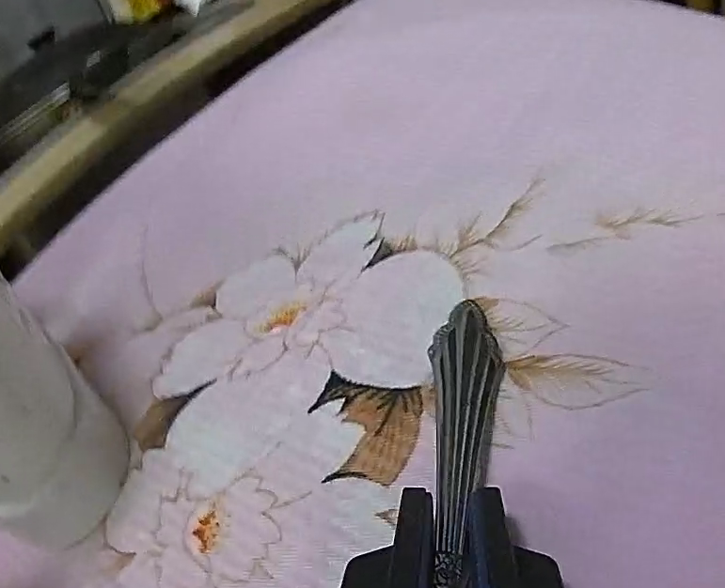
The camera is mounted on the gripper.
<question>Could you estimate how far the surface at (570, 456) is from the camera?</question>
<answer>126 millimetres.</answer>
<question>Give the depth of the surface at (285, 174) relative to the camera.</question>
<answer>257 millimetres.</answer>
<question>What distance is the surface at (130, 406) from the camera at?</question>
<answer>185 millimetres.</answer>
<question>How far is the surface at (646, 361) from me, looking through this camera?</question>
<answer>137 millimetres.</answer>
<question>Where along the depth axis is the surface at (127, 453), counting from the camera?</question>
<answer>171 millimetres.</answer>
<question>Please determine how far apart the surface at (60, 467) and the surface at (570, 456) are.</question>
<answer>141 millimetres.</answer>
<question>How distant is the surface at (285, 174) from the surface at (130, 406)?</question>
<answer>124 millimetres.</answer>
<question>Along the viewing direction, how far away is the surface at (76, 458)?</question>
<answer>153 millimetres.</answer>
